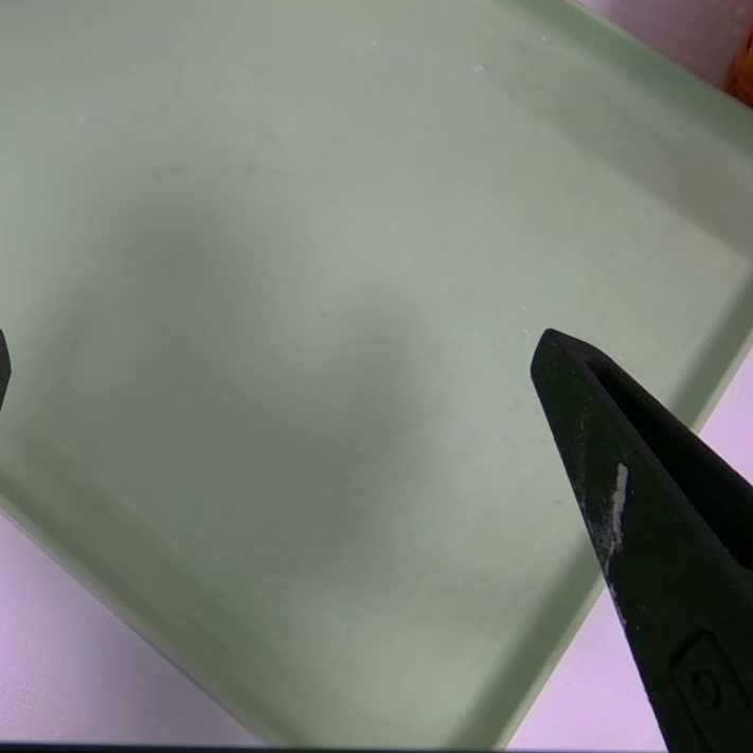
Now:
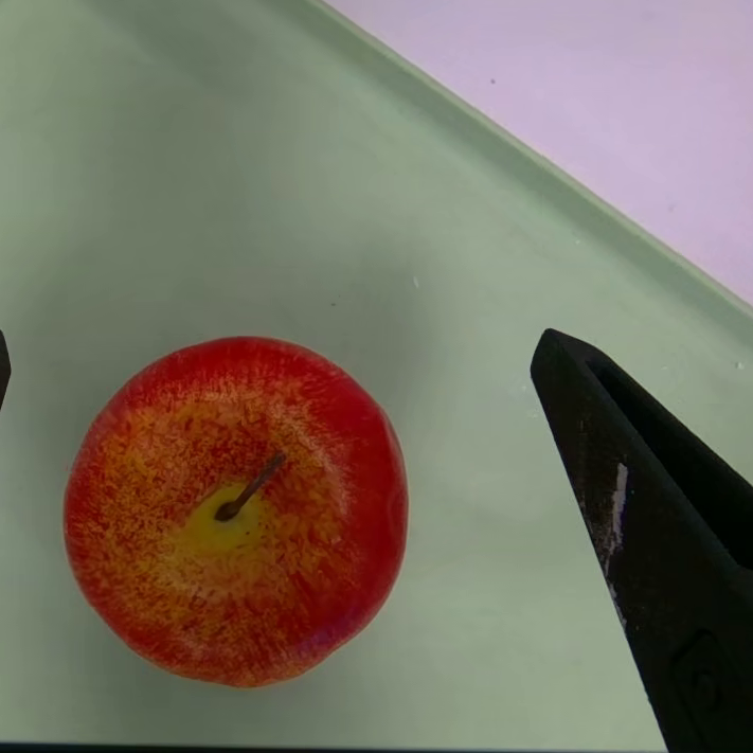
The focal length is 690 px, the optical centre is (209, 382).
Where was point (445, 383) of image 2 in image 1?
[306, 49]
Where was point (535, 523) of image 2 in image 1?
[379, 147]
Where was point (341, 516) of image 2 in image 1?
out of view
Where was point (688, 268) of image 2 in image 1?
out of view
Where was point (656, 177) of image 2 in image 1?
out of view
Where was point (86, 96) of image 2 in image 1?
out of view
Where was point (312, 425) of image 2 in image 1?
out of view
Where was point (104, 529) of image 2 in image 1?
out of view
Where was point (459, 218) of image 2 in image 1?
out of view
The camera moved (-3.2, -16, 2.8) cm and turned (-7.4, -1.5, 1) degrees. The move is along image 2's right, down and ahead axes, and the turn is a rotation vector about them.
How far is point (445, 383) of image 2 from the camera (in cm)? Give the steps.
Same point in image 1: (306, 49)
Lens distortion: small
Corrected for the turn = (306, 49) rotated by (7.4, 1.5, -1) degrees = (326, -73)
Disparity in y = -73 - 383 = -456 px
Pixels from centre = -73 - 382 = -455 px
Depth = (focal length * move down - pixels from centre * move ahead) / disparity = (690 * (-16) - (-455) * 2.8) / (-456) = (-11040 - (-1274)) / (-456) = -9766 / (-456) = 21.4 cm
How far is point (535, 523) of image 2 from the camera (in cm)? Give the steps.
Same point in image 1: (379, 147)
Lens distortion: small
Corrected for the turn = (379, 147) rotated by (7.4, 1.5, -1) degrees = (403, 37)
Disparity in y = 37 - 523 = -486 px
Pixels from centre = 37 - 382 = -345 px
Depth = (focal length * move down - pixels from centre * move ahead) / disparity = (690 * (-16) - (-345) * 2.8) / (-486) = (-11040 - (-966)) / (-486) = -10074 / (-486) = 20.7 cm
